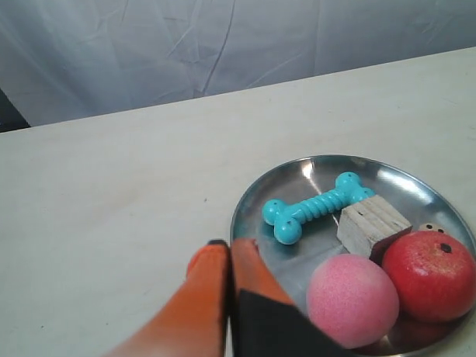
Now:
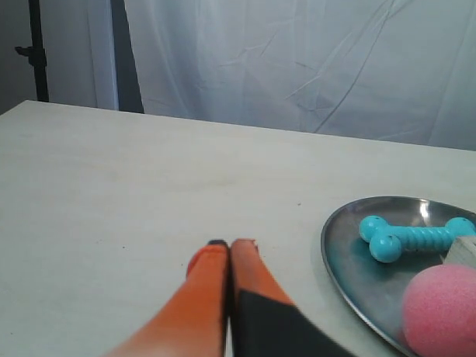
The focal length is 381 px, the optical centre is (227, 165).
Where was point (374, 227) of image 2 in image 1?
[274, 211]
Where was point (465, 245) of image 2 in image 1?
[351, 217]
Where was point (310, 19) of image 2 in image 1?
out of view
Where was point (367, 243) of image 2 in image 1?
[272, 226]
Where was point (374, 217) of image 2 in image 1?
[273, 202]
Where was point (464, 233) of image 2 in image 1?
[352, 193]
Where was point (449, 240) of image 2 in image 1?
[340, 202]
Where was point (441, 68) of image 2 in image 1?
out of view
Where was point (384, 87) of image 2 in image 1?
[260, 20]
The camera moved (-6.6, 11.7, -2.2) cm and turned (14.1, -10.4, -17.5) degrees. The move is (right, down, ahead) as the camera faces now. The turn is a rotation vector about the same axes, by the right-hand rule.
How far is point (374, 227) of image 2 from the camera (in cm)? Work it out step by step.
Match in image 1: (274, 211)
Lens distortion: small
Corrected for the turn = (274, 211) rotated by (-14.1, 10.4, 17.5) degrees = (318, 339)
Disparity in y = 339 - 227 = 112 px
Pixels from centre = 339 - 165 = 174 px
Depth = (focal length × move down - pixels from centre × move ahead) / disparity = (381 × 11.7 - 174 × (-2.2)) / 112 = (4457.7 - (-382.8)) / 112 = 4840.5 / 112 = 43.2 cm
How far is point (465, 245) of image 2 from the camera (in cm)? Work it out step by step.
Match in image 1: (351, 217)
Lens distortion: small
Corrected for the turn = (351, 217) rotated by (-14.1, 10.4, 17.5) degrees = (405, 379)
Disparity in y = 379 - 245 = 134 px
Pixels from centre = 379 - 165 = 214 px
Depth = (focal length × move down - pixels from centre × move ahead) / disparity = (381 × 11.7 - 214 × (-2.2)) / 134 = (4457.7 - (-470.8)) / 134 = 4928.5 / 134 = 36.8 cm
